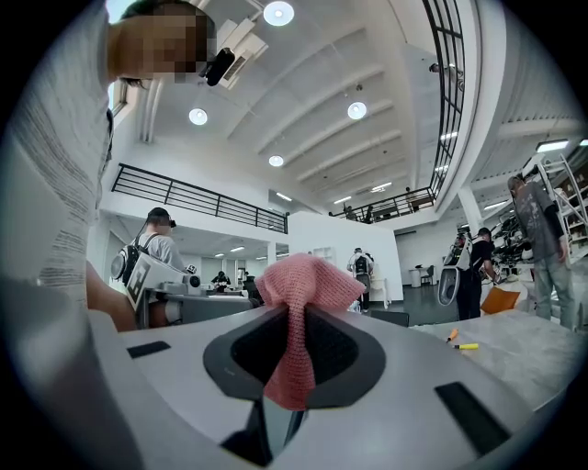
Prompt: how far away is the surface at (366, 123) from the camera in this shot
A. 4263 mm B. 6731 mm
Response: A

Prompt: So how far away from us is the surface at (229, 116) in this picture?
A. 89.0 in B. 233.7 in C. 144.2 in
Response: C

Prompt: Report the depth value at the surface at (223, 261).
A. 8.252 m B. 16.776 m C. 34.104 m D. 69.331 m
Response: A

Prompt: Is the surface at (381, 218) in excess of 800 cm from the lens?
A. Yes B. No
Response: B

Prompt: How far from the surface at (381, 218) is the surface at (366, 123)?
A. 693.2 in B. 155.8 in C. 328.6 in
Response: B

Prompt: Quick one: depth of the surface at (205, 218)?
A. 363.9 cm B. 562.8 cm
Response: A

